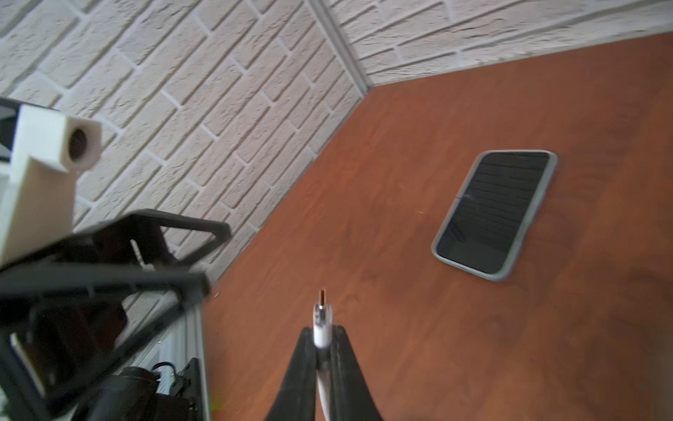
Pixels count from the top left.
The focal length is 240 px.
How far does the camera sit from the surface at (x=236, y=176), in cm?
61.6 centimetres
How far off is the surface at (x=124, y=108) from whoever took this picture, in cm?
47.4 centimetres
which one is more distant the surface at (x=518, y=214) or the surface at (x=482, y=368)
the surface at (x=518, y=214)
